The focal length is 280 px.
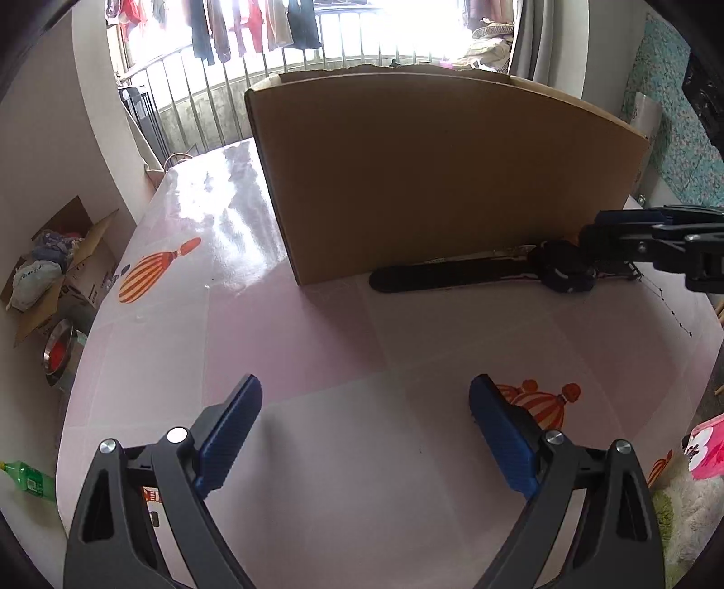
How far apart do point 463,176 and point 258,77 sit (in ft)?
7.399

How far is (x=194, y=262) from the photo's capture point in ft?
0.704

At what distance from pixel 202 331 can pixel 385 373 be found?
0.125 m

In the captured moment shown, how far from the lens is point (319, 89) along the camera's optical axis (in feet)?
0.301

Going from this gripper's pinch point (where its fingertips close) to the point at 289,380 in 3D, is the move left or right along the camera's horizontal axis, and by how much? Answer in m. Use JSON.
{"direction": "left", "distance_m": 0.040}

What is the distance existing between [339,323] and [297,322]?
26mm

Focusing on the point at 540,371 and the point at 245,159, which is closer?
the point at 540,371

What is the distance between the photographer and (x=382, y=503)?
0.103 metres

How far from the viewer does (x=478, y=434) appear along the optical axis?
118 millimetres

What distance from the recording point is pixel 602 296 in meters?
0.162

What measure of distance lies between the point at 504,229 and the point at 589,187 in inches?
3.79

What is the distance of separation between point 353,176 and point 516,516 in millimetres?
188

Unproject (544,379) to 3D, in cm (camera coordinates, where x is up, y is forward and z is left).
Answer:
(-4.3, 13.0, -10.4)

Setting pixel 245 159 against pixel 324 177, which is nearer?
pixel 324 177

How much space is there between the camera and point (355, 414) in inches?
5.15

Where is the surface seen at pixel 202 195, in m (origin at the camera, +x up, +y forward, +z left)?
(0.141, 0.299, 0.208)

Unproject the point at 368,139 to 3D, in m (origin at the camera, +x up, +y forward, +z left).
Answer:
(0.078, 0.117, -0.003)

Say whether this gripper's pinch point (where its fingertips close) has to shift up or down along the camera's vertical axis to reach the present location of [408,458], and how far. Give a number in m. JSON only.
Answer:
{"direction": "down", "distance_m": 0.038}

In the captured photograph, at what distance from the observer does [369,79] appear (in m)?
0.092

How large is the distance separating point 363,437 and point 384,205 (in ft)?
0.401

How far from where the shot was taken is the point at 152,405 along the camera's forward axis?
134mm

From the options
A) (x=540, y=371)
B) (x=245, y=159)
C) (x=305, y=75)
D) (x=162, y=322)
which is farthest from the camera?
(x=245, y=159)

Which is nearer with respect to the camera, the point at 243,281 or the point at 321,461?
the point at 321,461

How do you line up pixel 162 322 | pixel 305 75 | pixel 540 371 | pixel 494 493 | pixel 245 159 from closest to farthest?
pixel 494 493
pixel 540 371
pixel 162 322
pixel 305 75
pixel 245 159

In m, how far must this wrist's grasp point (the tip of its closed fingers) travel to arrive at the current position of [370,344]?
0.028

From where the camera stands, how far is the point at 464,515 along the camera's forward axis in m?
0.094

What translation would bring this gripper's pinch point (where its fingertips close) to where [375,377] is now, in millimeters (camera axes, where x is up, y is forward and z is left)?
(-4, 12, -7)
